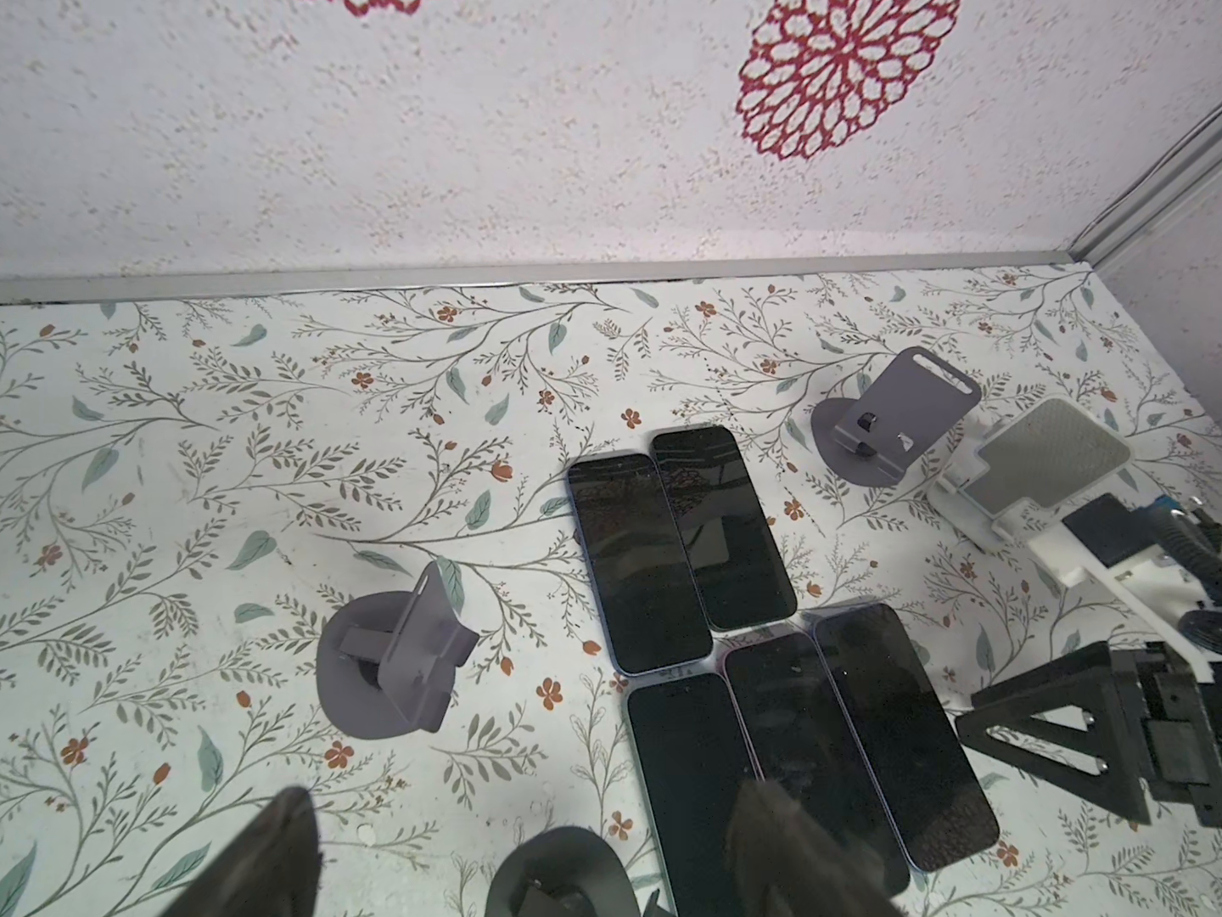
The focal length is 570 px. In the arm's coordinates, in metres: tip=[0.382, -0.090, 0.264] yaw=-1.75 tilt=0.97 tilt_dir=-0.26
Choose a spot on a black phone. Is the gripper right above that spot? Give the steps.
Black phone: pixel (654, 621)
Where the gripper would land: (471, 823)
Gap right in the image ~ 0.116 m
Gap up in the image ~ 0.109 m
Image right, in the arm's axes = (cos(yaw), sin(yaw)) = (cos(-1.75), sin(-1.75)) = (-0.178, -0.984)
Image up, in the arm's axes = (-sin(yaw), cos(yaw)) = (0.984, -0.178)
Move = gap right * image right + gap up * image up = 0.116 * (-0.178, -0.984) + 0.109 * (0.984, -0.178) = (0.087, -0.134) m
Goal = tip + move = (0.382, -0.090) + (0.087, -0.134) = (0.469, -0.224) m
Distance to move = sqrt(0.087**2 + (-0.134)**2) = 0.160 m
Lined up (within 0.02 m)? 0.160 >= 0.02, so no
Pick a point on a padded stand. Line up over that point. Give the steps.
Padded stand: pixel (394, 647)
Where the gripper would land: (471, 823)
Gap right in the image ~ -0.041 m
Gap up in the image ~ 0.064 m
Image right, in the arm's axes = (cos(yaw), sin(yaw)) = (cos(-1.75), sin(-1.75)) = (-0.178, -0.984)
Image up, in the arm's axes = (-sin(yaw), cos(yaw)) = (0.984, -0.178)
Move = gap right * image right + gap up * image up = -0.041 * (-0.178, -0.984) + 0.064 * (0.984, -0.178) = (0.070, 0.029) m
Goal = tip + move = (0.382, -0.090) + (0.070, 0.029) = (0.452, -0.061) m
Distance to move = sqrt(0.070**2 + 0.029**2) = 0.076 m
Lined up before the move (within 0.02 m)? 0.076 >= 0.02, so no
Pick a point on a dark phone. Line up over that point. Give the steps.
Dark phone: pixel (943, 817)
Where the gripper would land: (471, 823)
Gap right in the image ~ 0.293 m
Gap up in the image ~ 0.001 m
Image right, in the arm's axes = (cos(yaw), sin(yaw)) = (cos(-1.75), sin(-1.75)) = (-0.178, -0.984)
Image up, in the arm's axes = (-sin(yaw), cos(yaw)) = (0.984, -0.178)
Move = gap right * image right + gap up * image up = 0.293 * (-0.178, -0.984) + 0.001 * (0.984, -0.178) = (-0.051, -0.288) m
Goal = tip + move = (0.382, -0.090) + (-0.051, -0.288) = (0.331, -0.378) m
Distance to move = sqrt((-0.051)**2 + (-0.288)**2) = 0.292 m
Lined up before the move (within 0.02 m)? 0.292 >= 0.02, so no
